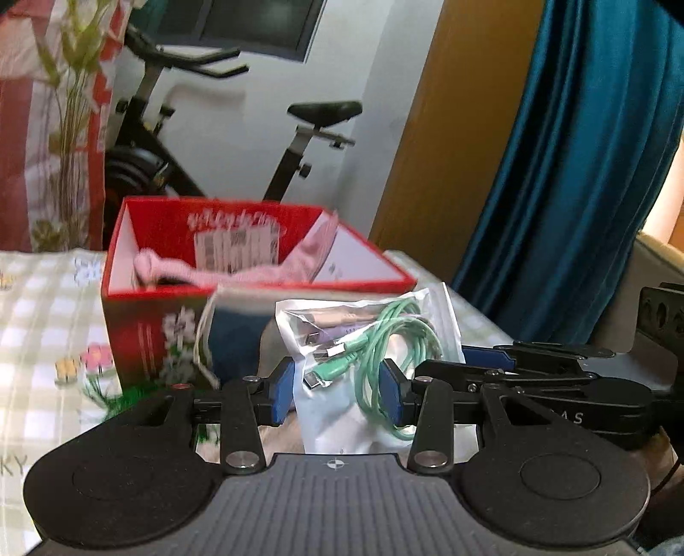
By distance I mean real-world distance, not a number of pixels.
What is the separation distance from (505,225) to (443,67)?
498 millimetres

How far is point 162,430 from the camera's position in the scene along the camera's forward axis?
6.4 cm

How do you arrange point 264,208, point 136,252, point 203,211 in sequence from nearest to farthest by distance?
point 136,252, point 203,211, point 264,208

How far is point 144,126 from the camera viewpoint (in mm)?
806

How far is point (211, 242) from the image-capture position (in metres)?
0.426

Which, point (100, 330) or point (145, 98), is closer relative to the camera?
point (100, 330)

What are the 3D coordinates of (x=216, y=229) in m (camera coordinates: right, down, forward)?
(-0.168, -0.084, 0.419)

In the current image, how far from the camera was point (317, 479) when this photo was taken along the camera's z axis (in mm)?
55

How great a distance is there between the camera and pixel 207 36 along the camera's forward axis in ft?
3.205

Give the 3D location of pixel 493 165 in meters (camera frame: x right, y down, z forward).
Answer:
(0.451, -0.356, 0.790)

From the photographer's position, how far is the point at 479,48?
599 mm

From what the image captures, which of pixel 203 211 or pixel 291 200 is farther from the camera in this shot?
pixel 291 200

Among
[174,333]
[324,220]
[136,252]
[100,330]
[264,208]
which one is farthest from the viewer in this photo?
[324,220]

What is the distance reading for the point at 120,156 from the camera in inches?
32.17

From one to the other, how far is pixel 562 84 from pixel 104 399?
1.201m

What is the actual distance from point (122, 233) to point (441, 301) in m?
0.319

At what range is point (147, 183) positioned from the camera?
89.1cm

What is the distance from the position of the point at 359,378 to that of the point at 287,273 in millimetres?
301

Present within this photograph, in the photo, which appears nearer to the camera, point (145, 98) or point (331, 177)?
point (145, 98)

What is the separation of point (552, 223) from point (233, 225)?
2.400 ft

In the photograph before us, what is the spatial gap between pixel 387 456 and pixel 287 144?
4.385ft

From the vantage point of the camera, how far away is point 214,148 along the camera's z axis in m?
1.151

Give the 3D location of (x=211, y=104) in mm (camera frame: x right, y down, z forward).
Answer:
(-500, -742, 1057)
